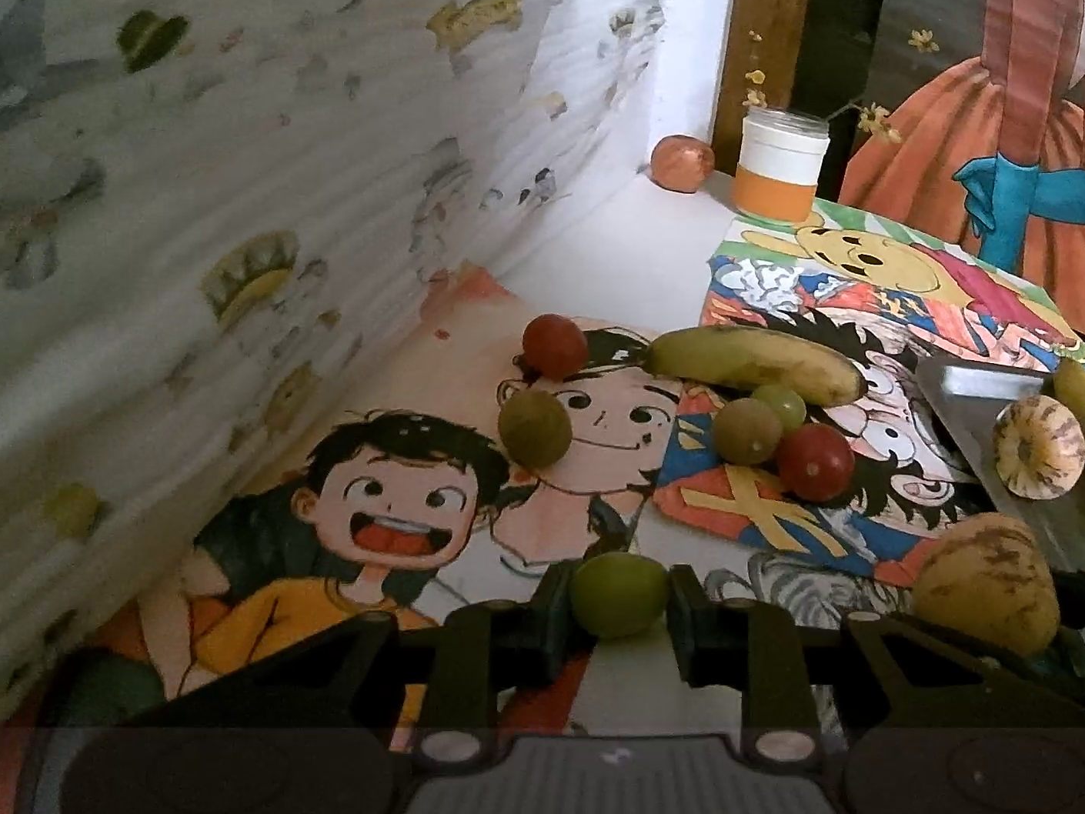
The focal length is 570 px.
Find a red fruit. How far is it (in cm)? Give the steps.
Pixel: (815, 462)
Endpoints: (797, 428), (834, 498)
Size in the image = sqrt((834 - 797)^2 + (498 - 428)^2) = 79 px
True size ≈ 3.1 cm
Depth = focal length * true size / size in the image = 570 * 3.1 / 79 = 22.4 cm
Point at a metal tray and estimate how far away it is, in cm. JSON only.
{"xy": [965, 393], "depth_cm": 30.3}
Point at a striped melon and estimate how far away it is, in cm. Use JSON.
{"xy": [1037, 435], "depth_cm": 21.5}
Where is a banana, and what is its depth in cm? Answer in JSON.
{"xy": [742, 358], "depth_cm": 25.9}
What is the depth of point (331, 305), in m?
0.170
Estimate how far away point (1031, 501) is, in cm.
23.6
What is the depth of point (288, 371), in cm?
15.8
